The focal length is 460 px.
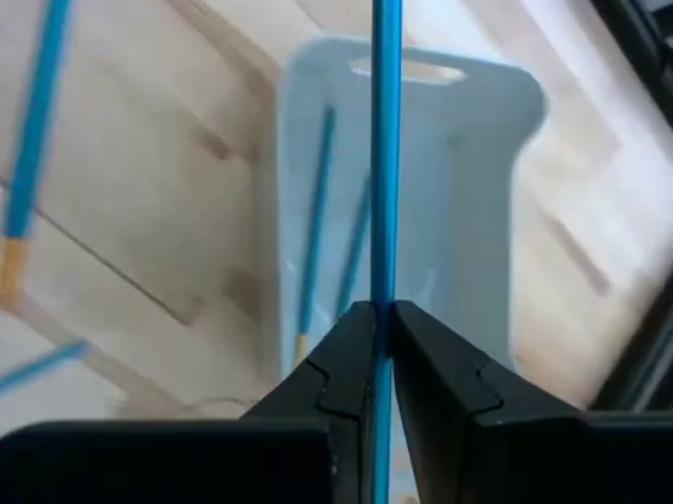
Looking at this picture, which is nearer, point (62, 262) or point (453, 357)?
point (453, 357)

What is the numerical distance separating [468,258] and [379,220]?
198 mm

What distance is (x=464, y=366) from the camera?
0.07 meters

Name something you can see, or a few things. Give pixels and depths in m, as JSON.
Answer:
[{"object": "grey bin", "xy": [464, 210], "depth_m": 0.289}, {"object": "blue brush", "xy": [384, 154], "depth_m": 0.097}]

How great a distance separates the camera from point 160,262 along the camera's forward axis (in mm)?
241

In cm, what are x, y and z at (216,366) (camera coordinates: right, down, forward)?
(-6.6, 6.3, 25.3)

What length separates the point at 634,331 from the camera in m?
0.37

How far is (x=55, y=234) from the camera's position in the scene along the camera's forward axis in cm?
22.4

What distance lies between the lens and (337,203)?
27.4 cm

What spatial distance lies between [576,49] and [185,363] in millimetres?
347

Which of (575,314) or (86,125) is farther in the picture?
(575,314)

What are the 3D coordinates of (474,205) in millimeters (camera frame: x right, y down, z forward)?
(85, -29, 280)

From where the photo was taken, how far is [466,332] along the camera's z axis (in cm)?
28.1

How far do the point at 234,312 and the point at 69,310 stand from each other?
3.17 inches

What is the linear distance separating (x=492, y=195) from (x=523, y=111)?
5.0 centimetres

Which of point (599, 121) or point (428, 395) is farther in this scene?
point (599, 121)

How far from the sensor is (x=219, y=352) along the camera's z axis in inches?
9.98

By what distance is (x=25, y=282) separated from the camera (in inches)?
8.70
